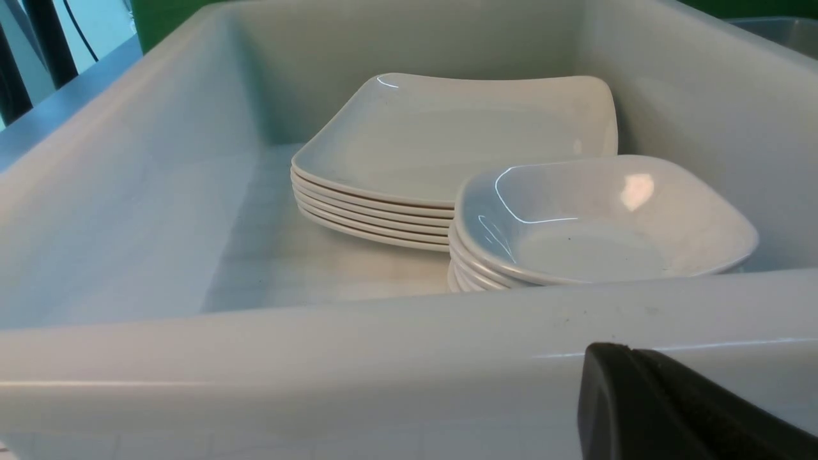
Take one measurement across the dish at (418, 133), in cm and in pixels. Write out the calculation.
Physical size ≈ 23.9 cm
Opposite edges: (311, 139), (617, 143)
Size in pixels = √((617 − 311)² + (143 − 139)²) = 306 px
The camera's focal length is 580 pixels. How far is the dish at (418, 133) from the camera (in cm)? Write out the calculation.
Depth = focal length × physical size ÷ size in pixels = 580 × 23.9 ÷ 306 = 45.3 cm
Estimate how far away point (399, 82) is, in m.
0.560
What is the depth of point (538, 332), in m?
0.135
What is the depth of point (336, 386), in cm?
12.9
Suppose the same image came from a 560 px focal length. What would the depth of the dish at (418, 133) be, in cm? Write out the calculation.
Depth = focal length × physical size ÷ size in pixels = 560 × 23.9 ÷ 306 = 43.7 cm
